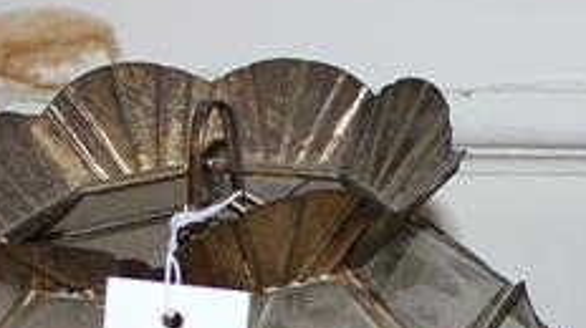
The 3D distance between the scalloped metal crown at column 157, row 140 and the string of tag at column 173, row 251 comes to 13.3 cm.
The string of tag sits 85.0 cm from the camera.
